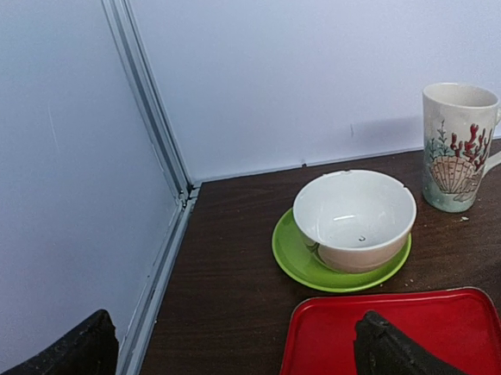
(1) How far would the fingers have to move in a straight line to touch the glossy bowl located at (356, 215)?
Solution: approx 244 millimetres
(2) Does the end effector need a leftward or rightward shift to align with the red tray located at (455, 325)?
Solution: Should be right.
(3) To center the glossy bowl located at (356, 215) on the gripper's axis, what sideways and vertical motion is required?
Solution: Move 133 millimetres right and 69 millimetres down.
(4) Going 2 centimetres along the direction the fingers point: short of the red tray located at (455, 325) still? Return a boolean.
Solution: true
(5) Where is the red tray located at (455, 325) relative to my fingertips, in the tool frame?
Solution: It's 189 millimetres right, 98 millimetres down and 48 millimetres forward in the gripper's frame.
